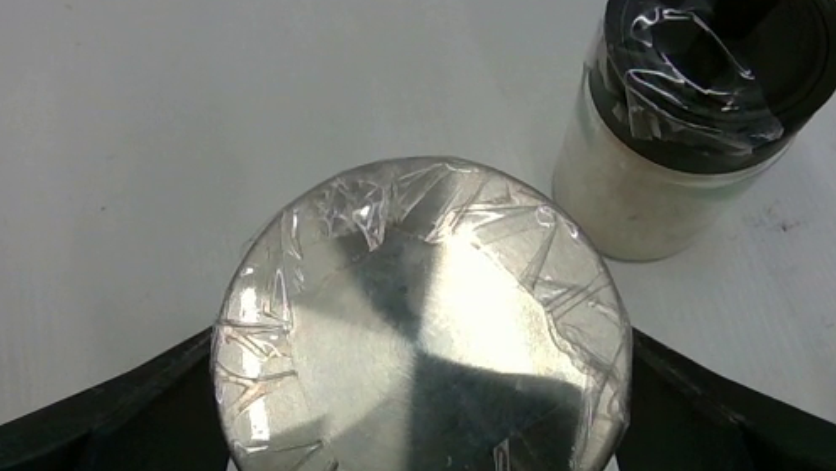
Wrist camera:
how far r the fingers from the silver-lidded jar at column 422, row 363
About 0.05 metres.
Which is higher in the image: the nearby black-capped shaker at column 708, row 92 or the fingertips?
The nearby black-capped shaker at column 708, row 92.
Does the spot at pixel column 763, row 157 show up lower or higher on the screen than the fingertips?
Higher.
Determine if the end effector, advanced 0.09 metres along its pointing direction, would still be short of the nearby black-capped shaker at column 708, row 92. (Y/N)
N.
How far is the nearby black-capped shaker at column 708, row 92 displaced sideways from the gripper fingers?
Right 0.07 metres.
